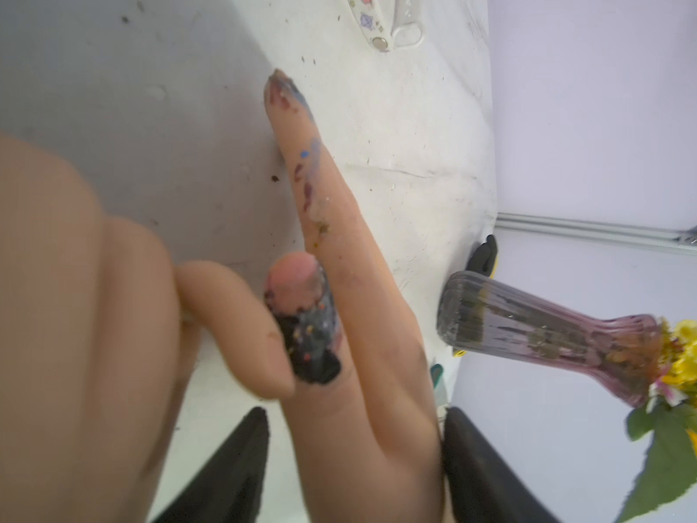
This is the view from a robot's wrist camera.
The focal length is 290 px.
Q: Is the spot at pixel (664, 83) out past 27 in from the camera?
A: no
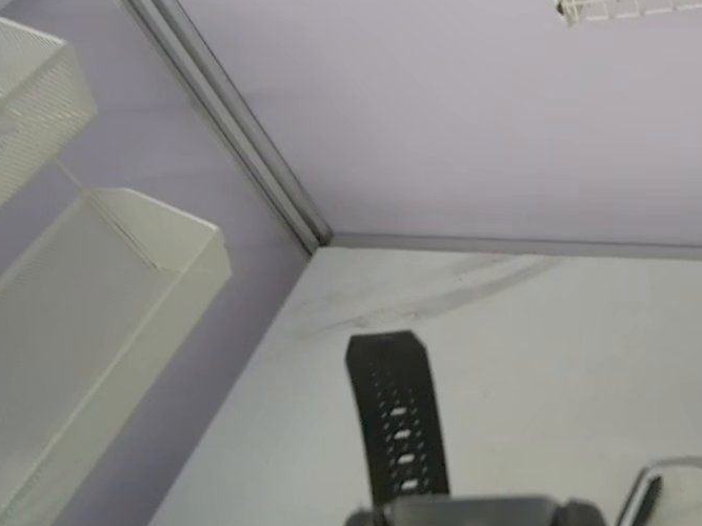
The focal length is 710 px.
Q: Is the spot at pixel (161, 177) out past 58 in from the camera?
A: no
